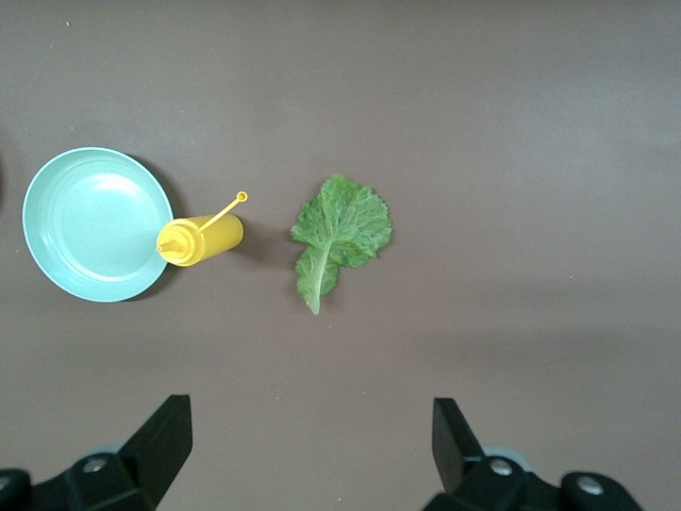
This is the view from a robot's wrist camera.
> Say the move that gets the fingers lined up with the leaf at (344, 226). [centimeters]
right: 1.6, up: 5.7
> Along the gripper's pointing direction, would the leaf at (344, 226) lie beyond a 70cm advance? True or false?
false
